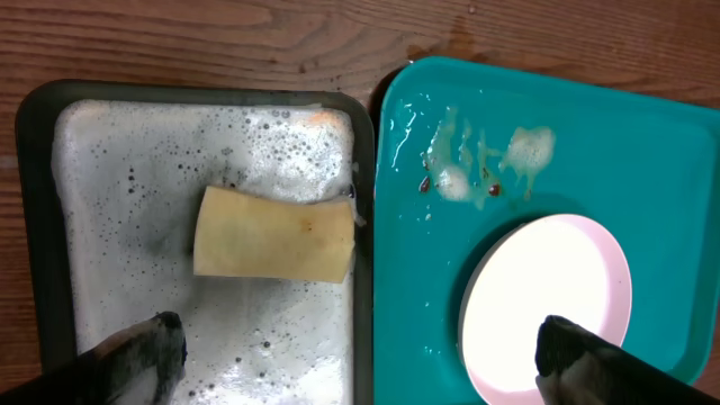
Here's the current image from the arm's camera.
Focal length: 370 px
> How far forward, along the gripper's axis, is the tray near column 628, row 176 from the tips of the jaws? No need to be exact.
About 0.26 m.
> Compute the lateral displacement of the tray near column 628, row 176 from the center of the fingertips. No need to be exact.
Right: 0.26 m.
